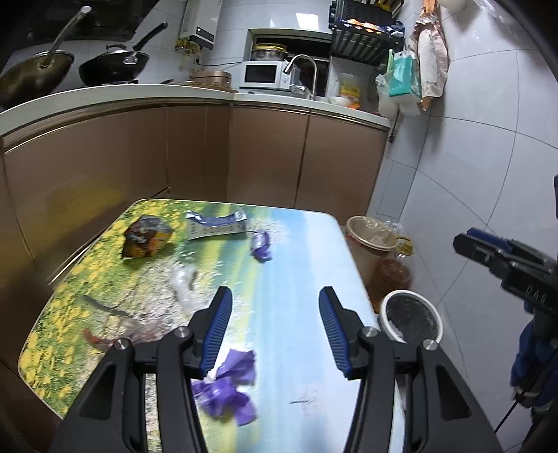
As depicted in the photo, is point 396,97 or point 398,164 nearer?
point 396,97

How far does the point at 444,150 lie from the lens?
62.6 centimetres

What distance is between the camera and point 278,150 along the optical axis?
116.0cm

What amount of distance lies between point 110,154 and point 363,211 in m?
1.29

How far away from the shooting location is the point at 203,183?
1.01 meters

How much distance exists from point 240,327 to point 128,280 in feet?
0.70

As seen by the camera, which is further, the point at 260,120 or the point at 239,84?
the point at 239,84

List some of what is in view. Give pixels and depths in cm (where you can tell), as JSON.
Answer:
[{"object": "red scrap", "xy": [96, 340]}, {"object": "landscape-print table", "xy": [300, 265], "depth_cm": 39.8}, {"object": "white trash bin", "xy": [412, 317], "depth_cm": 62.5}, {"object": "silver-blue packet", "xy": [216, 225], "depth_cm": 41.7}, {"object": "brown snack bag", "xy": [146, 237], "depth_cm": 33.5}]

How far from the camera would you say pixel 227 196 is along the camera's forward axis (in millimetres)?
1378

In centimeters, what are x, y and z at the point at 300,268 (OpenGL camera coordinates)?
(4.5, -6.1, -39.1)

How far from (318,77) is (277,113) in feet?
2.54

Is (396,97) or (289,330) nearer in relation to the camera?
(289,330)

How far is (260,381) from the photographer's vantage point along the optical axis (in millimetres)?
209

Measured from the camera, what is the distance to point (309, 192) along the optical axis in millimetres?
1257

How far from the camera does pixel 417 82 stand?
0.58 m

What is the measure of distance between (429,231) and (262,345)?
2.678ft

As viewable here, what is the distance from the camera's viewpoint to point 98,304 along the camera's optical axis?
0.800 ft

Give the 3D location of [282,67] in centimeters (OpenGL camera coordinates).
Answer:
(4.8, 127.1, -126.0)
